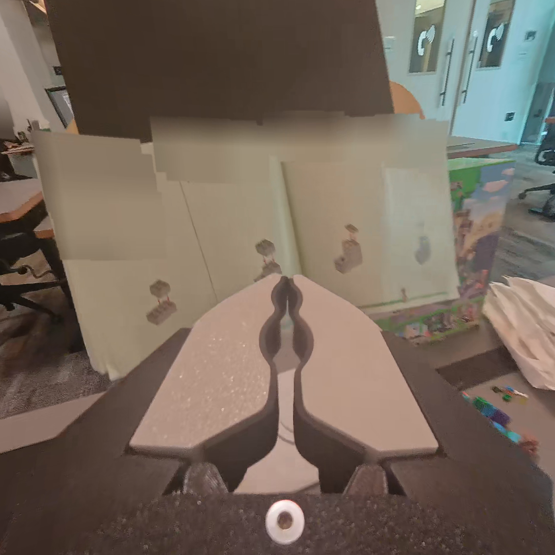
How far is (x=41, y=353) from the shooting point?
1.721 meters

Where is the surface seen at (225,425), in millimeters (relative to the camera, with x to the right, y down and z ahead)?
(-11, 31, 65)

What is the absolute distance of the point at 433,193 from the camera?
34.1 cm

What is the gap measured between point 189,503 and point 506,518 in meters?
0.052

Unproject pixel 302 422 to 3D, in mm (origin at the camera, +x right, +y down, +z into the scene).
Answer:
(6, 32, 68)

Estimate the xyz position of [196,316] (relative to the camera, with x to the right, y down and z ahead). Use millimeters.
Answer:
(-67, 35, 270)

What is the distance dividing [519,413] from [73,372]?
1.777 m

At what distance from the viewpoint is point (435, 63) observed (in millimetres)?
4507

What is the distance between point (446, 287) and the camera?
0.340m

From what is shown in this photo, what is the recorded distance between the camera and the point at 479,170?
0.421 metres

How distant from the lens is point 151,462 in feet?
0.193

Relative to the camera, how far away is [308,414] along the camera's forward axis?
68 mm

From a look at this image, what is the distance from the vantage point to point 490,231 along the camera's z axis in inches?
18.42

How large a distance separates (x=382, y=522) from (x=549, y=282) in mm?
838

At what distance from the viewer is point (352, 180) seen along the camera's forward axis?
298 millimetres

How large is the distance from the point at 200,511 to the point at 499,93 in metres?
6.544
